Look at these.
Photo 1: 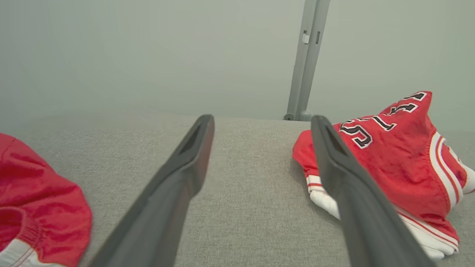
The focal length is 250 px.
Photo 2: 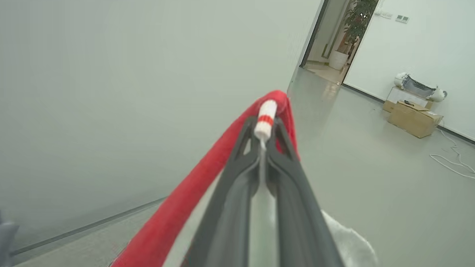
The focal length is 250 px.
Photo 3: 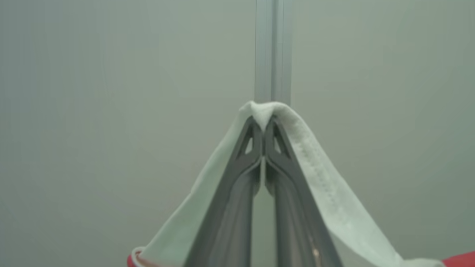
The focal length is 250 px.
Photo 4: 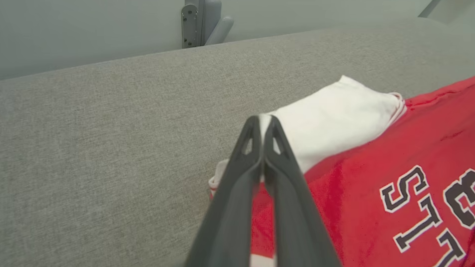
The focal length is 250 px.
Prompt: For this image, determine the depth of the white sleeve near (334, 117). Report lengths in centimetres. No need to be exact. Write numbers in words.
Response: Fifteen centimetres.

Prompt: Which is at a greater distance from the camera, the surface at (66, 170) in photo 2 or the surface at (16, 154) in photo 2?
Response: The surface at (66, 170) in photo 2.

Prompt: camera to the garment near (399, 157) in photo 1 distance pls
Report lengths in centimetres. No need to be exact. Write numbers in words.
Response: Twenty-five centimetres.

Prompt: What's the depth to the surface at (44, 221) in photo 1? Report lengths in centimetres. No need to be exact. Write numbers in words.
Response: Twenty-four centimetres.

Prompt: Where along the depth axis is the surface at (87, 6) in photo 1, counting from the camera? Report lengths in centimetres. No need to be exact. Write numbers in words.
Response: Sixty-three centimetres.

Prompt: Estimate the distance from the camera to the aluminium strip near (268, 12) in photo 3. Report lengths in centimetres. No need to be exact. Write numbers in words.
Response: Thirty-nine centimetres.

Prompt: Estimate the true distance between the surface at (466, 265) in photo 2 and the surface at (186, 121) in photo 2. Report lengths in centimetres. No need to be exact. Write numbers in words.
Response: One hundred forty-seven centimetres.

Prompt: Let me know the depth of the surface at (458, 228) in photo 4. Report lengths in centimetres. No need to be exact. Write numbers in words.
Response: Twenty-two centimetres.

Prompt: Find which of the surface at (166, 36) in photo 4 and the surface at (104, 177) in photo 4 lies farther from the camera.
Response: The surface at (166, 36) in photo 4.

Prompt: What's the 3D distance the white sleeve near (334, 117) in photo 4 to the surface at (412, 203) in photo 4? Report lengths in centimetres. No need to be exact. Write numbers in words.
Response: Fifteen centimetres.

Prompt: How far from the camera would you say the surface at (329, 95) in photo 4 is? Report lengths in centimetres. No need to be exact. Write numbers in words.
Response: Fifteen centimetres.

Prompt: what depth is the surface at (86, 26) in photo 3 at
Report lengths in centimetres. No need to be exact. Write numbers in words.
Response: Thirty-two centimetres.

